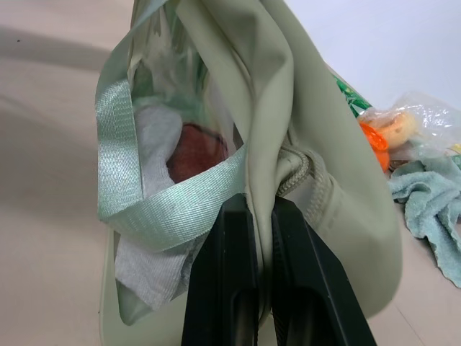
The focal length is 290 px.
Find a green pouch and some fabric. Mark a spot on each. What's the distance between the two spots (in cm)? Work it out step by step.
Green pouch: at (306, 153), depth: about 10.2 cm
Fabric: at (426, 184), depth: about 37.8 cm
Difference across the image: about 24.1 cm
Depth difference = 37.8 - 10.2 = 27.6 cm
Straight-line distance = sqrt(difference across the image^2 + depth difference^2) = sqrt(24.1^2 + 27.6^2) = 36.6 cm
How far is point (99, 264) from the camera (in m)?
0.183
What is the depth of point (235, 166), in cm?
10.0
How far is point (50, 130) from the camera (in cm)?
24.3
